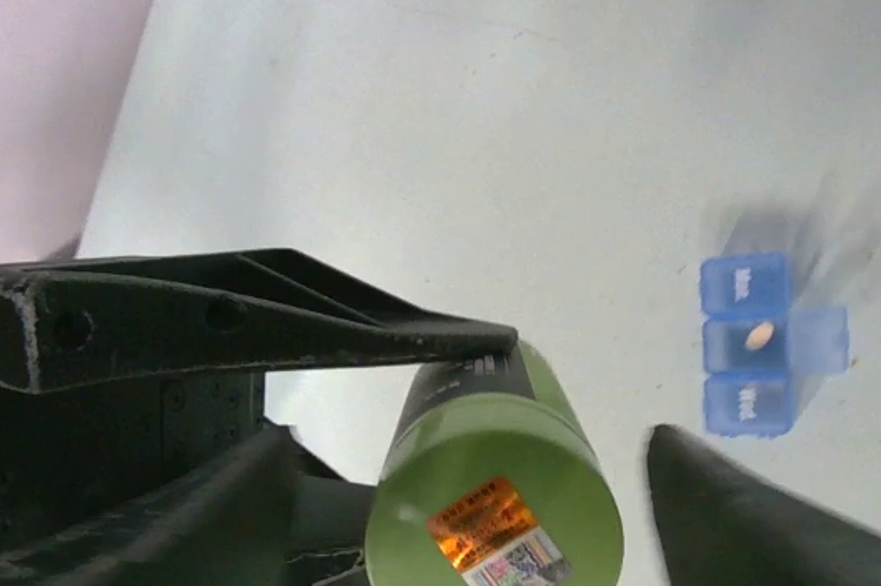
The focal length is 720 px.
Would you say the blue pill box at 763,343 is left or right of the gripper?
Right
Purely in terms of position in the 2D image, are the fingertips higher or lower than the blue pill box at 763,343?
Lower
